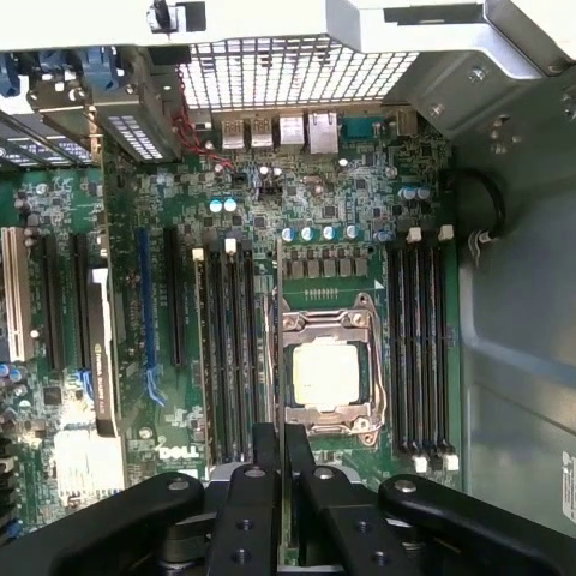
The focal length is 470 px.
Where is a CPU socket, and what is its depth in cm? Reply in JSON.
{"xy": [333, 353], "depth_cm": 30.7}
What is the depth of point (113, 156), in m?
0.252
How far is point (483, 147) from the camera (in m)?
0.265
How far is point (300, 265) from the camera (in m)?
0.304
